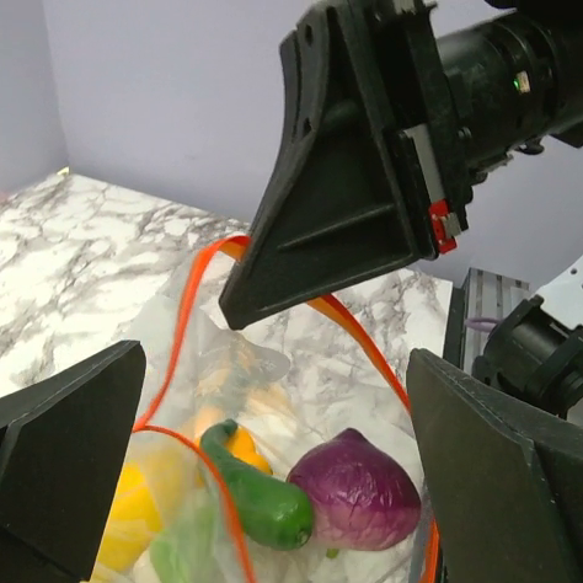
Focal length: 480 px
In camera coordinates, the food near (359, 491) has a depth of 237mm.
Relative to my fingers, the food near (359, 491) is on my right.
